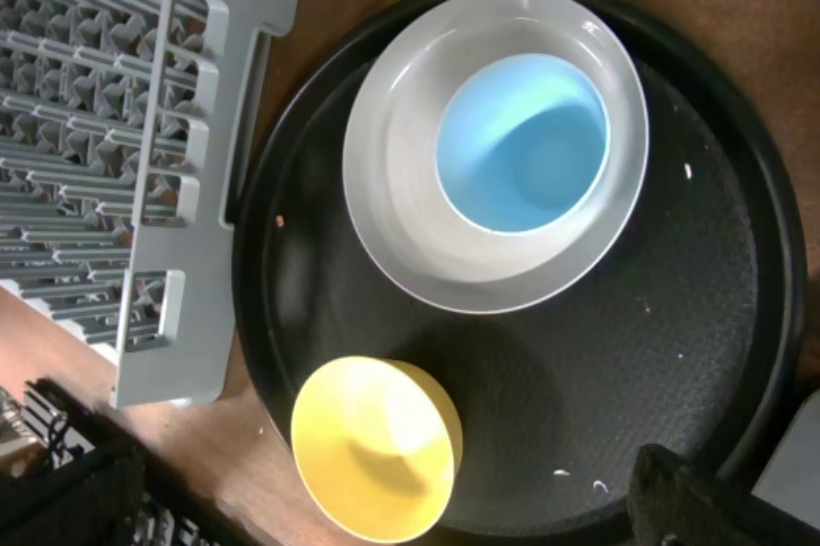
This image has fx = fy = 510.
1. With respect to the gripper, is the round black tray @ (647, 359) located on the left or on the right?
right
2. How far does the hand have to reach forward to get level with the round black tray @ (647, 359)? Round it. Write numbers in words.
seventeen centimetres
